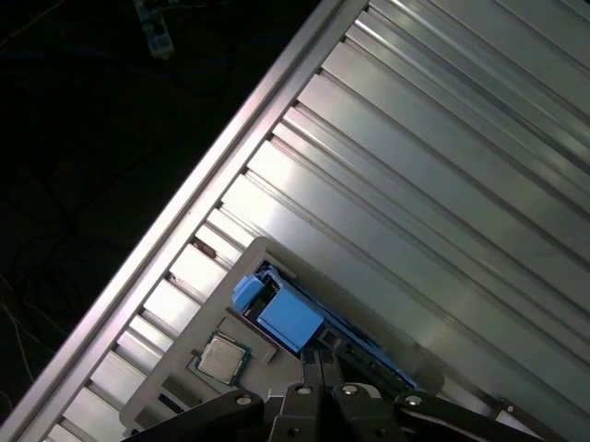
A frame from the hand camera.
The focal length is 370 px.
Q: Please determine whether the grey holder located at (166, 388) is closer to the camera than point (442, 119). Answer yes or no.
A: yes
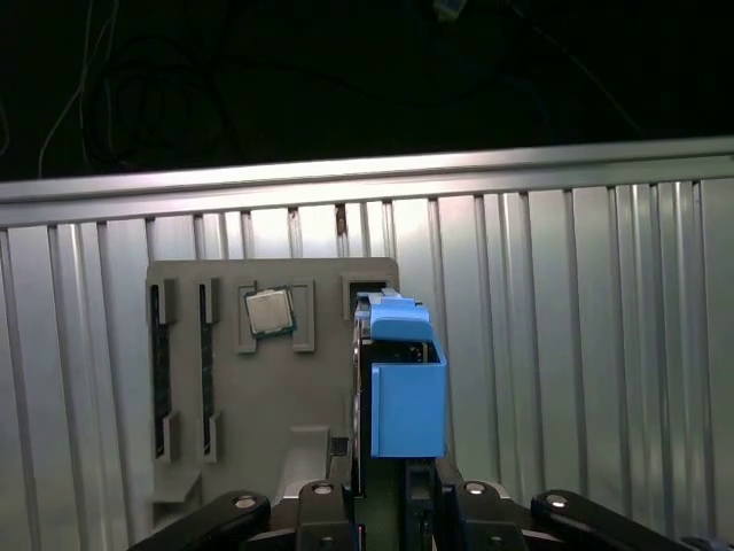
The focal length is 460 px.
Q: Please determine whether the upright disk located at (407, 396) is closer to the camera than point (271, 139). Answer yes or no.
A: yes
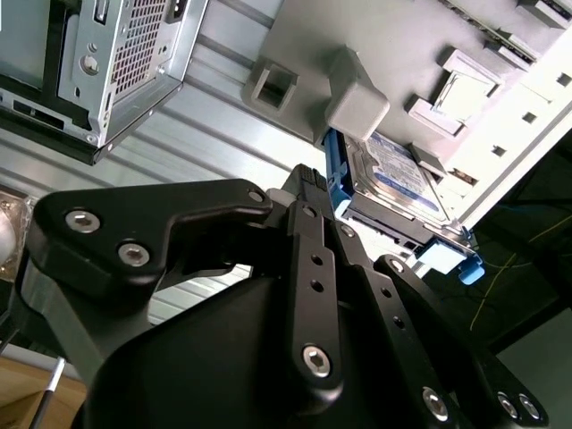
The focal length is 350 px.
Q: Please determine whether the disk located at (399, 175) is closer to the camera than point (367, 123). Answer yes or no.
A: no
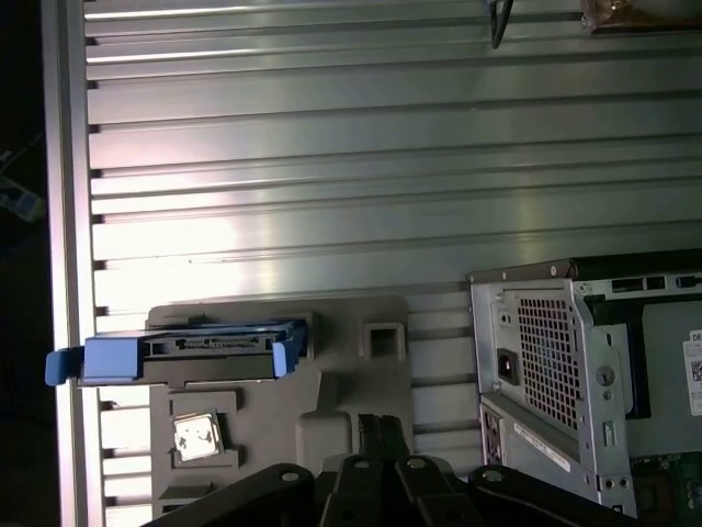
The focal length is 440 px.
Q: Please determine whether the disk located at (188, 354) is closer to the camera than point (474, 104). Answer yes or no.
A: yes
